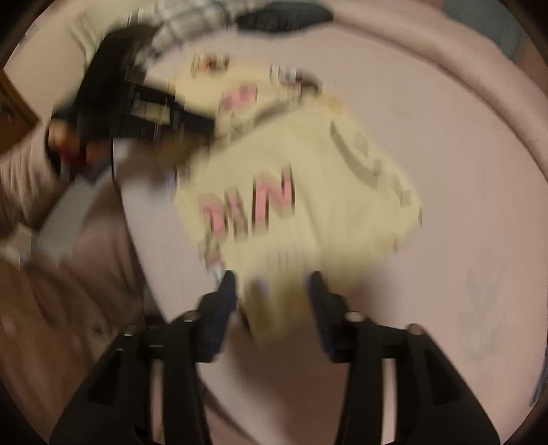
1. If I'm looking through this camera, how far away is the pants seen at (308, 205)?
The camera is 19.5 cm from the pants seen at (308, 205).
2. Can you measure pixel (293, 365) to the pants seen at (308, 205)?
roughly 14.8 cm
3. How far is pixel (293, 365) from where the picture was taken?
15.5 cm or so.
